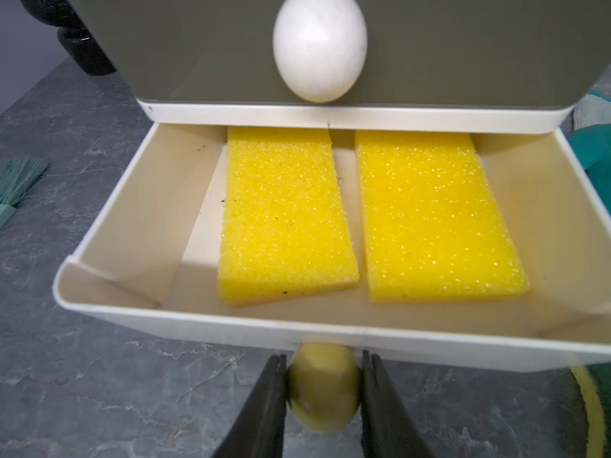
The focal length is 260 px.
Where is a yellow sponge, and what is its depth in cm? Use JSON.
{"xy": [288, 216], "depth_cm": 13.7}
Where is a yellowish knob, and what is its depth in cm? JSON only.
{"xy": [324, 390], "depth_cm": 8.0}
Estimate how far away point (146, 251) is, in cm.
13.0
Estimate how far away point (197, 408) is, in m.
0.187
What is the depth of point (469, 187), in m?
0.138
